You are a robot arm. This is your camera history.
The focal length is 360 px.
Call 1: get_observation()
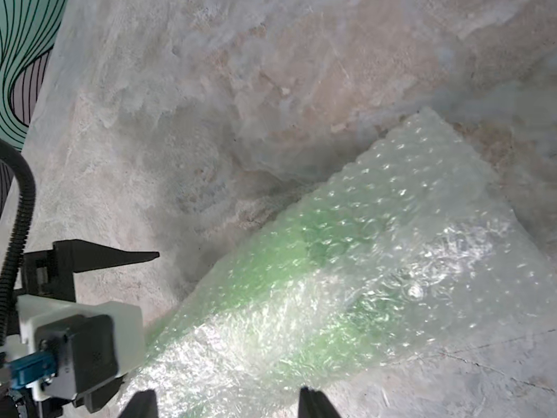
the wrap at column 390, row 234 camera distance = 196 mm.
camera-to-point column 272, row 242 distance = 224 mm.
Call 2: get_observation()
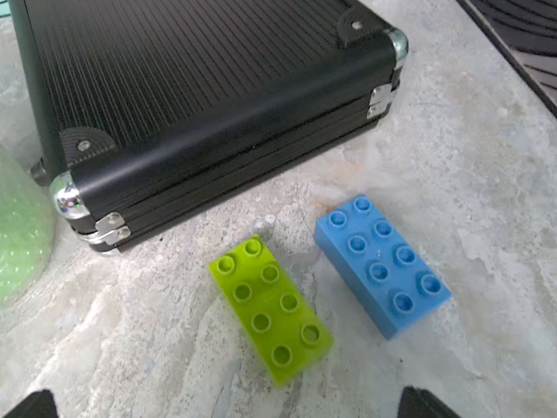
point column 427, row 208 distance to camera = 236 mm.
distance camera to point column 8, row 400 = 160 mm.
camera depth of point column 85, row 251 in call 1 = 234 mm.
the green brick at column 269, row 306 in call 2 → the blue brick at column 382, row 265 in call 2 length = 60 mm.
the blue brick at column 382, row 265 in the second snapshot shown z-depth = 189 mm.
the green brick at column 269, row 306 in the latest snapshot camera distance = 178 mm.
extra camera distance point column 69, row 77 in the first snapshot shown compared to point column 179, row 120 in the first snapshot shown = 104 mm.
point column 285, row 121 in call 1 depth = 282 mm.
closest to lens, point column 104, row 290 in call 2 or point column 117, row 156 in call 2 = Point column 117, row 156 in call 2.
